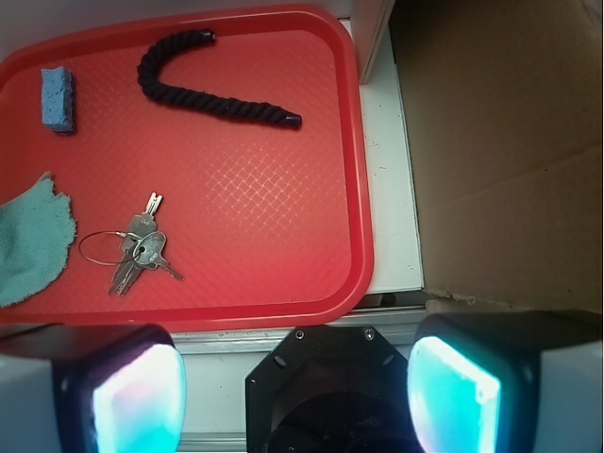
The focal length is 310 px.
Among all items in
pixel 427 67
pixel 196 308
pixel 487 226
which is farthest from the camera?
pixel 196 308

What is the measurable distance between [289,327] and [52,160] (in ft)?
0.937

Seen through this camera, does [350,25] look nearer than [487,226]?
No

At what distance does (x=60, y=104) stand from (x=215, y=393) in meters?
0.310

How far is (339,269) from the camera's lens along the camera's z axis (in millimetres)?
279

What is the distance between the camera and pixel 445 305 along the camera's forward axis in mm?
244

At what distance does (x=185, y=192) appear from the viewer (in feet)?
0.950

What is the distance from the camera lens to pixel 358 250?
275 mm

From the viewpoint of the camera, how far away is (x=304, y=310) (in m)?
0.273

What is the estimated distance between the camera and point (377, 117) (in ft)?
0.957

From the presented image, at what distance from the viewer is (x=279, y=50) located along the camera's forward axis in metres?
0.298

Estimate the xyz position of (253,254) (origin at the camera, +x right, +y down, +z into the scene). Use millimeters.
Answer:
(-30, 21, 283)

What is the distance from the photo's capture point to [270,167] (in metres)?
0.289

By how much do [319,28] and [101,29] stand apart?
22.3 centimetres

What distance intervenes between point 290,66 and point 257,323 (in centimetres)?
24.2

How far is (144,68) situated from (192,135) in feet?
0.271

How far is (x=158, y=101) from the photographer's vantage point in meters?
0.297

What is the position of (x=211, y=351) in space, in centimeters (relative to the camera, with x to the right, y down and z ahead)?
(-6.8, 10.9, 27.8)

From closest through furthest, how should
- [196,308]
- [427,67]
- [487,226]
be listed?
[487,226]
[427,67]
[196,308]

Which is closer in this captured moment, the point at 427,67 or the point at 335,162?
the point at 427,67

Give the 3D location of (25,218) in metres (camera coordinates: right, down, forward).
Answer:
(-0.260, -0.012, 0.289)

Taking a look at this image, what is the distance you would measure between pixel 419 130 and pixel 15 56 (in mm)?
432

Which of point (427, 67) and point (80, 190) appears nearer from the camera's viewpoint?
point (427, 67)
